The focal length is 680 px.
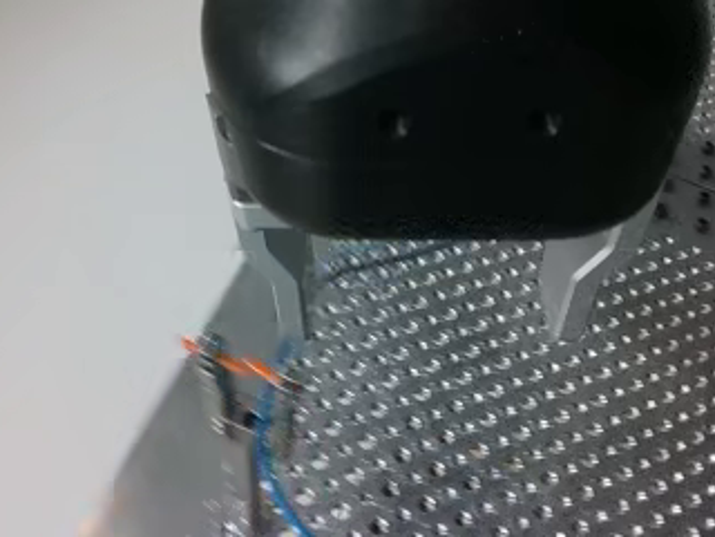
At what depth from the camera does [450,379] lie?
398 millimetres

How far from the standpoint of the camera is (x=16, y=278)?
40.7cm

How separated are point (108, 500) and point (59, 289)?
133mm

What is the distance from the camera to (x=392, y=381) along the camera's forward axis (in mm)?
396

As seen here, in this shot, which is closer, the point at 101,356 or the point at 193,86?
the point at 101,356

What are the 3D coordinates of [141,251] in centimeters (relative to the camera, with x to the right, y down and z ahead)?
(-13.4, -1.0, 42.9)

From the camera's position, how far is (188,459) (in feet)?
1.160

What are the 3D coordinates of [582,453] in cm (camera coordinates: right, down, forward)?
(12.8, 10.5, 38.1)

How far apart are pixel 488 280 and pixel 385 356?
94 mm

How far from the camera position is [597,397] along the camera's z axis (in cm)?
40.5

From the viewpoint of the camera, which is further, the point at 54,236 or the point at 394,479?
the point at 54,236

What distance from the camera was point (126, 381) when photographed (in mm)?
377

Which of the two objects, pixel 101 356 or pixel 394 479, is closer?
pixel 394 479

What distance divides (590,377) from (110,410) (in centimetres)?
27.9

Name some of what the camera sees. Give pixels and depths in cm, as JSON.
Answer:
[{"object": "clip", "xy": [226, 381], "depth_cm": 22.4}]

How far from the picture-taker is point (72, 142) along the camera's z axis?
0.476m

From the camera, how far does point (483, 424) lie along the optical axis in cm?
38.7

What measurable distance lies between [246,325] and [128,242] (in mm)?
97
